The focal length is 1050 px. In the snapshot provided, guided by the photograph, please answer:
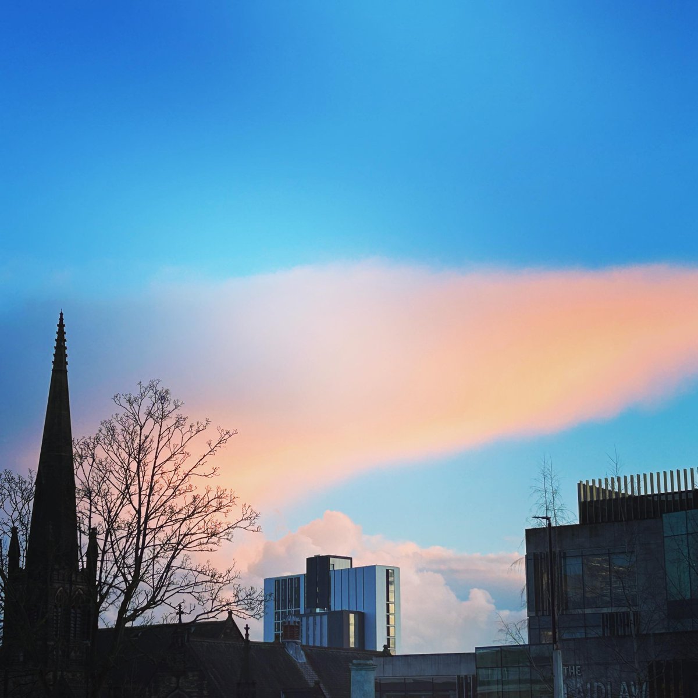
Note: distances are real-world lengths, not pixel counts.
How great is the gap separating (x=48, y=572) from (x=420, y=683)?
24843 millimetres

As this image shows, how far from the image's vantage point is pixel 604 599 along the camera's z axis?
178 ft

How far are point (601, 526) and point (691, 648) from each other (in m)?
10.2

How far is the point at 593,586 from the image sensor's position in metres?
54.8

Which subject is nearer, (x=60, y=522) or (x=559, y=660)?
(x=559, y=660)

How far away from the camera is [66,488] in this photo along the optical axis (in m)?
70.7

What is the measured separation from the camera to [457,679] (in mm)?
64625

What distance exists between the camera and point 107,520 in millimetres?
36531

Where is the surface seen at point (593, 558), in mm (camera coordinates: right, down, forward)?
(12847, 11014, 55031)

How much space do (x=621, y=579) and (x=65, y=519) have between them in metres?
38.9

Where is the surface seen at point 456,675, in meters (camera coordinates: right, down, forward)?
(6.66, 20.16, 64.69)

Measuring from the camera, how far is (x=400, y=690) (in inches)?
2608

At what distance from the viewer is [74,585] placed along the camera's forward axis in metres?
70.2

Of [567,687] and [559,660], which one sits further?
[567,687]

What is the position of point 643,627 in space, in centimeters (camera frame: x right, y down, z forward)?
(1424, 1346, 5066)

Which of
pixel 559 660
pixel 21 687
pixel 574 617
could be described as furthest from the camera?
pixel 21 687

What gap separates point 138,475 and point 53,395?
3855cm

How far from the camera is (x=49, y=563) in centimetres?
6788

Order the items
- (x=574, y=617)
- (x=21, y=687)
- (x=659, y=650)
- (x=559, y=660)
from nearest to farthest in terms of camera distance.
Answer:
1. (x=559, y=660)
2. (x=659, y=650)
3. (x=574, y=617)
4. (x=21, y=687)

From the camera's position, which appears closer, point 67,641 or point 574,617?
point 574,617

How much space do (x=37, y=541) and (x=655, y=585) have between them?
4047cm

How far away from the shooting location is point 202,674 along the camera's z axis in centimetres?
7306

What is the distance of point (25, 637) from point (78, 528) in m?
4.10
